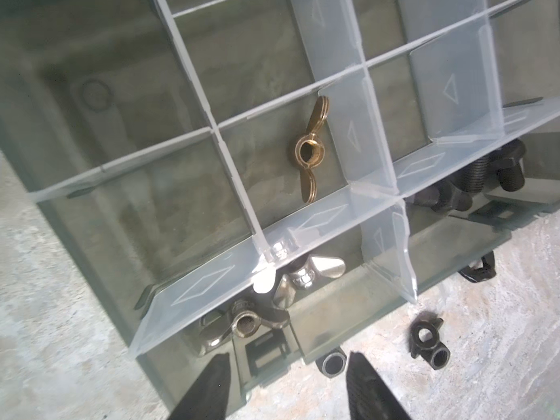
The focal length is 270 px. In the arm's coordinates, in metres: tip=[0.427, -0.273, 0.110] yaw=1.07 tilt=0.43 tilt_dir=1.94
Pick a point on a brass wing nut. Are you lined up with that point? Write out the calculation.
Brass wing nut: pixel (308, 150)
Where the gripper would land: (247, 270)
Gap right in the picture ≈ 0.040 m
Gap up in the picture ≈ 0.074 m
Picture right, in the arm's axes = (cos(yaw), sin(yaw)) = (cos(1.07), sin(1.07)) = (0.480, 0.877)
Picture up, in the arm's axes = (-sin(yaw), cos(yaw)) = (-0.877, 0.480)
Move = gap right * picture right + gap up * picture up = 0.040 * (0.480, 0.877) + 0.074 * (-0.877, 0.480) = (-0.046, 0.071) m
New position = tip + move = (0.427, -0.273) + (-0.046, 0.071) = (0.381, -0.202) m
Length of the move = sqrt((-0.046)^2 + 0.071^2) = 0.085 m
Lined up (within 0.02 m)? 0.085 >= 0.02, so no
